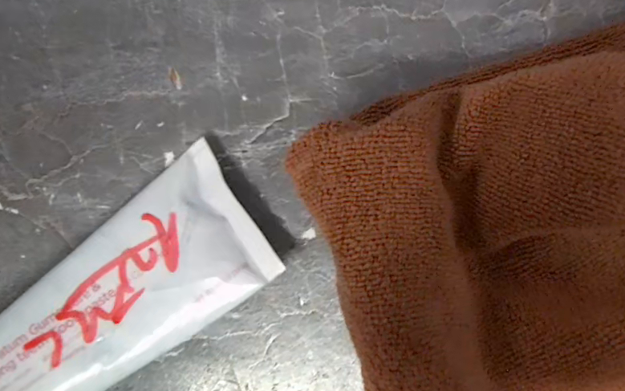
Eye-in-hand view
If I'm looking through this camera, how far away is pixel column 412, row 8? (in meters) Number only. 0.170
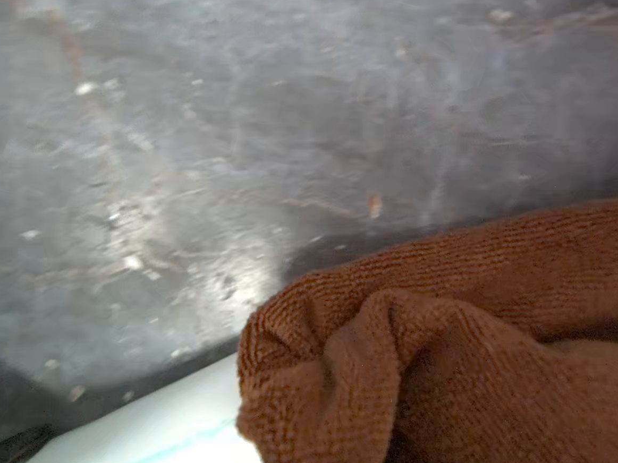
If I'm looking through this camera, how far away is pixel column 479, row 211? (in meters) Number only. 0.099
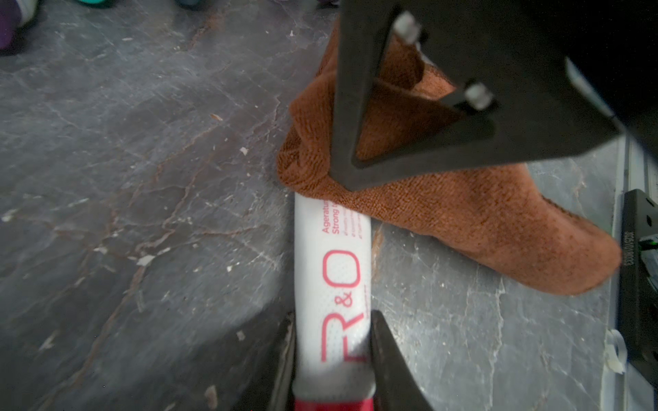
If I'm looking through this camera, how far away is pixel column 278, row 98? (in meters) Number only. 0.149
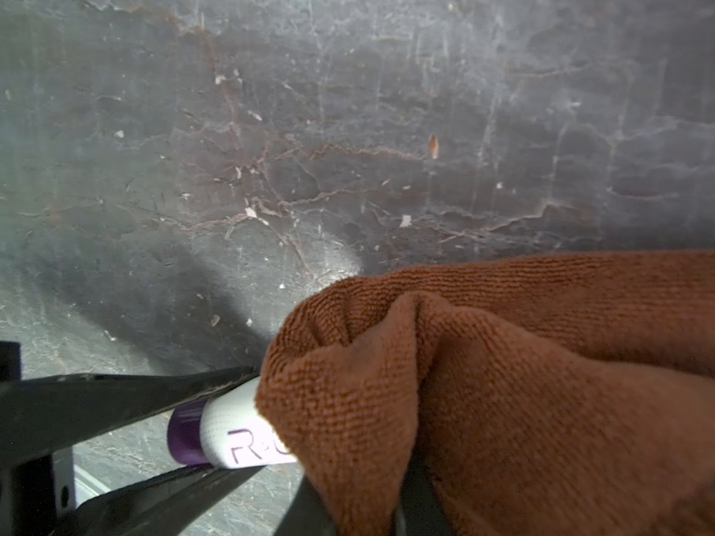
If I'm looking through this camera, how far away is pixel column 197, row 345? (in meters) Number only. 0.155
